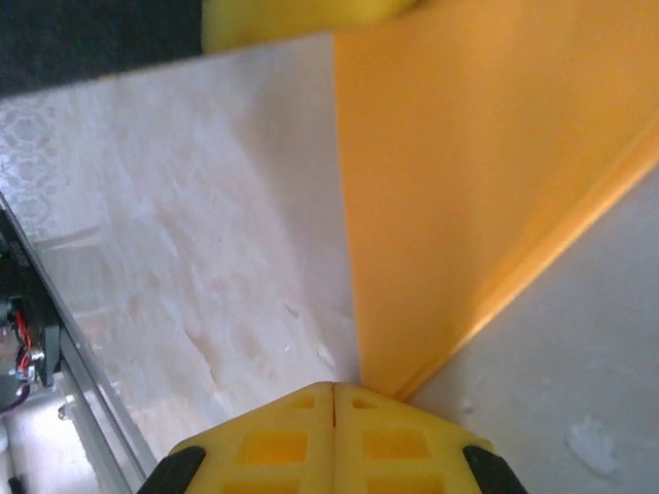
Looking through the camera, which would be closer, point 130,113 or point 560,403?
point 560,403

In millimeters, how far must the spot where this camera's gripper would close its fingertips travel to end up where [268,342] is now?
30

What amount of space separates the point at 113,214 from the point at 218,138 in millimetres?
96

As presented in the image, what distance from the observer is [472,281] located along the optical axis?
0.07 metres

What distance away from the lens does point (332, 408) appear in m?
0.08

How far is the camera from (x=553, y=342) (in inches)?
2.48

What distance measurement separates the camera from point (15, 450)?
53.6 cm

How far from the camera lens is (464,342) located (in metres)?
0.07

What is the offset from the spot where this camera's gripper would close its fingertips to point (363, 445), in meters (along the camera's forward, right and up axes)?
(-0.026, 0.005, 0.003)

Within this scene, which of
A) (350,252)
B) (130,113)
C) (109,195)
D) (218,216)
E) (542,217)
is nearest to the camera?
(542,217)

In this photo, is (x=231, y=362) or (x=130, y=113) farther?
(x=130, y=113)

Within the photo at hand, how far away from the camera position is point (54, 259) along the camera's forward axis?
0.908ft

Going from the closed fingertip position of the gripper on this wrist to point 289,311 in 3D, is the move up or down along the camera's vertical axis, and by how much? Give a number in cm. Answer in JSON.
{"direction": "up", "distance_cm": 2.0}

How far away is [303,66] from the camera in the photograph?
0.09 m

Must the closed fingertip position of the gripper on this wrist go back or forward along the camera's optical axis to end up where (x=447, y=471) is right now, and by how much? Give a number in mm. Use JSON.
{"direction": "back", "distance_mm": 36}

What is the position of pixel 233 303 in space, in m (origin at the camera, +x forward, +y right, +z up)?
(0.125, -0.030, -0.016)

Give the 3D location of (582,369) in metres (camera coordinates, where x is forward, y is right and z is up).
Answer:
(0.061, 0.038, -0.018)

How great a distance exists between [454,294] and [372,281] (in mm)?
19

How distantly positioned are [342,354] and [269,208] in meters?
0.04

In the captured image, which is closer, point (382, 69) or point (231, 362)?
point (382, 69)

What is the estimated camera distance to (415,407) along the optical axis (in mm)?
83

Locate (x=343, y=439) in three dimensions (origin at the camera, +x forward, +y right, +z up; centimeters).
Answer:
(6.6, 0.2, -3.1)

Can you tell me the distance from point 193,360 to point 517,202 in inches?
4.98

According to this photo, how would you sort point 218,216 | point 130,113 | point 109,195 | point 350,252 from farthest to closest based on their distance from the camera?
point 109,195 → point 130,113 → point 218,216 → point 350,252

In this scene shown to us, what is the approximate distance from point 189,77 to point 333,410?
10.7 centimetres

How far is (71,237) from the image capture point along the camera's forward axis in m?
0.24

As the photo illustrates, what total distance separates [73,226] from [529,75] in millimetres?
250
